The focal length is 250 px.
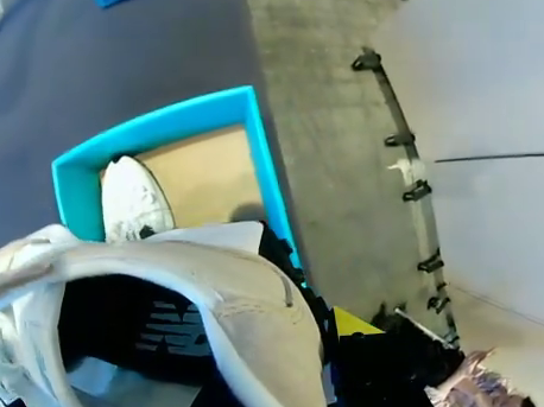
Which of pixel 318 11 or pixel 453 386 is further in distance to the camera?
pixel 318 11

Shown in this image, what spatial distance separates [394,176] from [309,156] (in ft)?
1.74

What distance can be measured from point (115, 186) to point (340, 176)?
1.12m

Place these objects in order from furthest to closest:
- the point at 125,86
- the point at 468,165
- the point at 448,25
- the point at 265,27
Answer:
the point at 265,27 → the point at 468,165 → the point at 448,25 → the point at 125,86

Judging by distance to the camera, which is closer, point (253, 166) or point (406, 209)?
point (253, 166)

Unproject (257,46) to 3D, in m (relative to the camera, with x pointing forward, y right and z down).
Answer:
(0.417, -0.041, -0.303)

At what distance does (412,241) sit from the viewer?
1.36 m

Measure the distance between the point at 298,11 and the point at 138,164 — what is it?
1415 mm

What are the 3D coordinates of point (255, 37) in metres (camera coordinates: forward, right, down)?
(0.415, -0.045, -0.327)

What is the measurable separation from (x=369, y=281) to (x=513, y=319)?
3.025ft

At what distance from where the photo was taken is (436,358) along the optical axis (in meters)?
0.79

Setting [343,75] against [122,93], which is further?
[343,75]

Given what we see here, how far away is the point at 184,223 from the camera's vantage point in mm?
408

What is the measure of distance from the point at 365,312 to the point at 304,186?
0.85m

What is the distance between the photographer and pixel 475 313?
1067mm

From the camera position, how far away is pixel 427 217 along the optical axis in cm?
135.4

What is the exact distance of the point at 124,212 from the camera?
12.21 inches

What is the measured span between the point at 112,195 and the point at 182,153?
0.14 meters

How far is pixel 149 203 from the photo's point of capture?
1.105ft

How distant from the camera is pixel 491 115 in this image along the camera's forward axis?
0.66 m

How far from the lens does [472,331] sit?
112.4cm

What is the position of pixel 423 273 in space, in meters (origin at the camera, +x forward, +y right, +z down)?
(1.391, 0.995, 0.466)

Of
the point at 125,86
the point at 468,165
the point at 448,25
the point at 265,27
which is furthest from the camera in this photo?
the point at 265,27
